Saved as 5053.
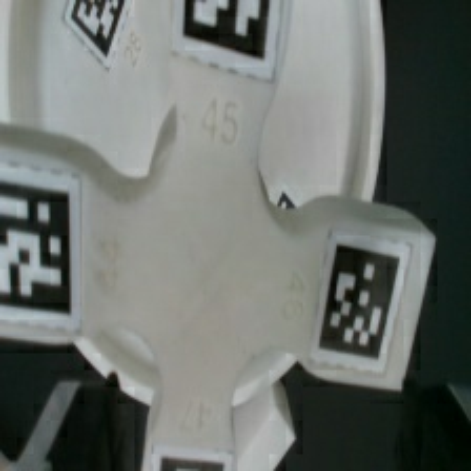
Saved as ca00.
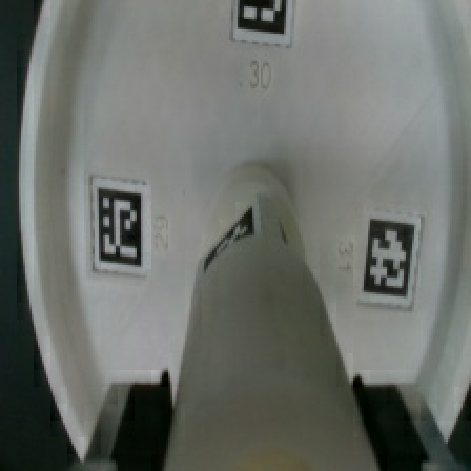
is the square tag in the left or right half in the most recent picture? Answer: left
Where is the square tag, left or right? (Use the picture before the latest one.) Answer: right
